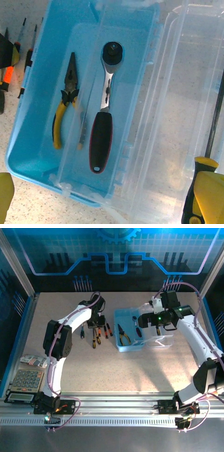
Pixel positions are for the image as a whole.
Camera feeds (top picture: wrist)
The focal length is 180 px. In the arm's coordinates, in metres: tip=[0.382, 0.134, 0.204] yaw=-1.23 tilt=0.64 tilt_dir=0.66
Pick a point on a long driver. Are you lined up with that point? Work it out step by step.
Long driver: at (220, 89)
Where the gripper would land if lowered vertically: (127, 158)
Gap right in the picture ≈ 0.086 m
Gap up in the picture ≈ 0.064 m
Picture right, in the arm's axes = (cos(yaw), sin(yaw)) = (cos(-1.23), sin(-1.23)) = (0.334, -0.942)
Picture up, in the arm's axes = (-sin(yaw), cos(yaw)) = (0.942, 0.334)
Move = gap right * picture right + gap up * picture up = 0.086 * (0.334, -0.942) + 0.064 * (0.942, 0.334) = (0.089, -0.060) m
New position = tip + move = (0.382, 0.134) + (0.089, -0.060) = (0.471, 0.074) m
Distance to move = sqrt(0.089^2 + (-0.060)^2) = 0.107 m
Lined up (within 0.02 m)? 0.107 >= 0.02, so no
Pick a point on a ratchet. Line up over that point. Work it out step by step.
Ratchet: at (102, 126)
Where the gripper would land if lowered vertically: (127, 158)
Gap right in the picture ≈ -0.024 m
Gap up in the picture ≈ 0.036 m
Picture right, in the arm's axes = (cos(yaw), sin(yaw)) = (cos(-1.23), sin(-1.23)) = (0.334, -0.942)
Picture up, in the arm's axes = (-sin(yaw), cos(yaw)) = (0.942, 0.334)
Move = gap right * picture right + gap up * picture up = -0.024 * (0.334, -0.942) + 0.036 * (0.942, 0.334) = (0.026, 0.035) m
New position = tip + move = (0.382, 0.134) + (0.026, 0.035) = (0.408, 0.169) m
Distance to move = sqrt(0.026^2 + 0.035^2) = 0.044 m
Lined up to begin with (within 0.02 m)? 0.044 >= 0.02, so no
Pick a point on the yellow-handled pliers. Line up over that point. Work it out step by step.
Yellow-handled pliers: at (65, 107)
Where the gripper would land if lowered vertically: (127, 158)
Gap right in the picture ≈ -0.105 m
Gap up in the picture ≈ 0.075 m
Picture right, in the arm's axes = (cos(yaw), sin(yaw)) = (cos(-1.23), sin(-1.23)) = (0.334, -0.942)
Picture up, in the arm's axes = (-sin(yaw), cos(yaw)) = (0.942, 0.334)
Move = gap right * picture right + gap up * picture up = -0.105 * (0.334, -0.942) + 0.075 * (0.942, 0.334) = (0.036, 0.124) m
New position = tip + move = (0.382, 0.134) + (0.036, 0.124) = (0.418, 0.258) m
Distance to move = sqrt(0.036^2 + 0.124^2) = 0.129 m
Lined up to begin with (within 0.02 m)? 0.129 >= 0.02, so no
